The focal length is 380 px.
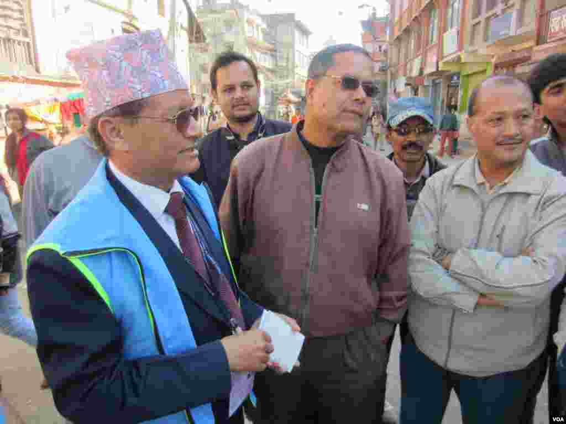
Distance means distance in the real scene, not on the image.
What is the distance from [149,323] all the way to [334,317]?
96 centimetres

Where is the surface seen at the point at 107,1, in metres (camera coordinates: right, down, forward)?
(-4.75, -5.69, 10.22)

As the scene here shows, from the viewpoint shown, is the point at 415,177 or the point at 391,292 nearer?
the point at 391,292

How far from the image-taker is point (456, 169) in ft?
6.06

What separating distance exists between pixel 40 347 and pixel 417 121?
2.16m

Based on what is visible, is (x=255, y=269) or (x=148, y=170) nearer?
(x=148, y=170)

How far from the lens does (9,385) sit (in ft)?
9.61

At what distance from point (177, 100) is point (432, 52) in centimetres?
2277

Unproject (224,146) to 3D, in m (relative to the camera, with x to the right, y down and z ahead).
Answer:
(-0.48, -0.53, 3.07)

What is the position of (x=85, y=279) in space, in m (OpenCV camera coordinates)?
(-0.52, 0.18, 1.00)

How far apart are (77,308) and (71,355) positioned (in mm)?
126

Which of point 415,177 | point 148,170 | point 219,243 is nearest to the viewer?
point 148,170

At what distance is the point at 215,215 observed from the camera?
1616mm

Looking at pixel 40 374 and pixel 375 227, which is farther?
pixel 40 374

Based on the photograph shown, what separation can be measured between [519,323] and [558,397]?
0.39 m

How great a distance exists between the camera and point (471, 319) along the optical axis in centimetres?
170

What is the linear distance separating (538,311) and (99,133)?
1.94 meters

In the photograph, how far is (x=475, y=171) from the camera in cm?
177

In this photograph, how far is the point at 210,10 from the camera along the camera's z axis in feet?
124

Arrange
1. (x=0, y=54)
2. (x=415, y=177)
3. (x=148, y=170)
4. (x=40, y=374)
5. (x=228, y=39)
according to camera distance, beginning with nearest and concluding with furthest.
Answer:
(x=148, y=170), (x=415, y=177), (x=40, y=374), (x=0, y=54), (x=228, y=39)

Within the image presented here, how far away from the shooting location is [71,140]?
8.34ft

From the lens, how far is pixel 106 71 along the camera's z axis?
47.5 inches

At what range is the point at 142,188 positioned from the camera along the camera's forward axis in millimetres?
1238
